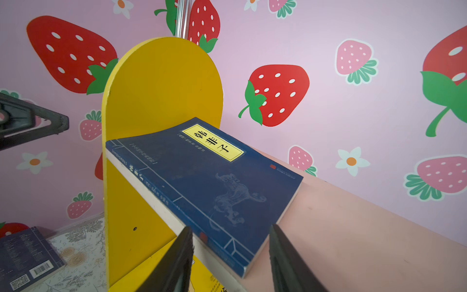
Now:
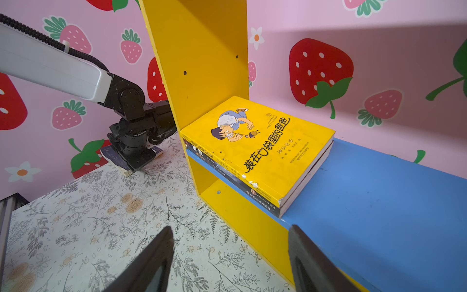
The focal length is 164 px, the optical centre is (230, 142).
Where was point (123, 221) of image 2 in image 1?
out of view
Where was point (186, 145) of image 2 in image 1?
out of view
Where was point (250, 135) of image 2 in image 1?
out of view
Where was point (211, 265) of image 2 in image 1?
out of view
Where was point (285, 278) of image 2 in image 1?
out of view
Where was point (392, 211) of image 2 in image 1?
out of view
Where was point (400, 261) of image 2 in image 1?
out of view
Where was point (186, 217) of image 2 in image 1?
out of view
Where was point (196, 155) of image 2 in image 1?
out of view
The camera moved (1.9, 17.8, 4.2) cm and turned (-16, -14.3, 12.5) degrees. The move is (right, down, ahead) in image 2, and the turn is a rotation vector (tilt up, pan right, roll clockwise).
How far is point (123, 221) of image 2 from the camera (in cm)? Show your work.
Match in image 1: out of view, so can't triangulate
Depth by eye ≈ 37.6 cm
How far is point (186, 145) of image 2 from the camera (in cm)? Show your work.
Match in image 1: out of view, so can't triangulate
Depth by eye ≈ 31.2 cm
